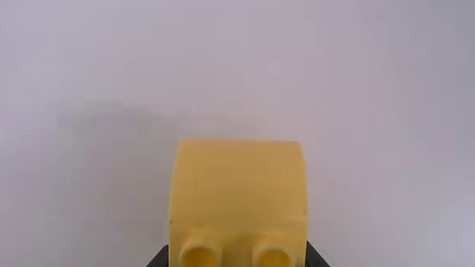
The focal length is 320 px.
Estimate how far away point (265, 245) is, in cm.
6.4
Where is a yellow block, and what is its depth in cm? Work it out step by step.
Location: (239, 218)
Edges: (169, 238), (305, 241)
Size in the image = sqrt((305 - 169)^2 + (241 - 238)^2) = 136 px
Actual size ≈ 2.9 cm
Distance from the camera = focal length * actual size / size in the image = 320 * 2.9 / 136 = 6.8 cm
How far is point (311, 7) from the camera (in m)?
0.145
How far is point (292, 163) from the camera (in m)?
0.075
